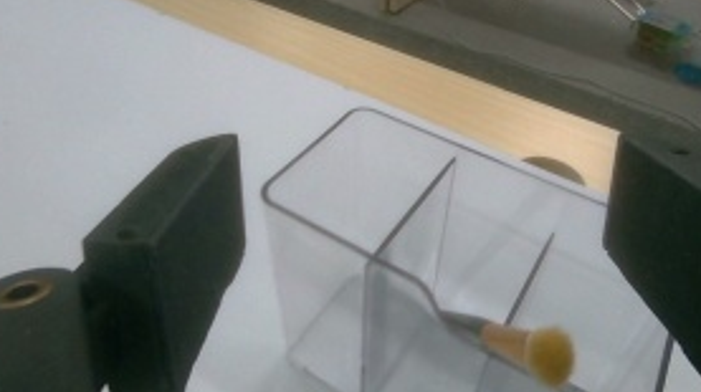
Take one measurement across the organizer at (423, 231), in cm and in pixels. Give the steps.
Physical size: about 12.5 cm
Edges: (269, 227), (665, 373)
Size in the image = sqrt((665 - 269)^2 + (373 - 227)^2) = 422 px
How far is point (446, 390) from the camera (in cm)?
17.9
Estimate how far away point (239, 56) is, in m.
0.428
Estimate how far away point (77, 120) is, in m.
0.362
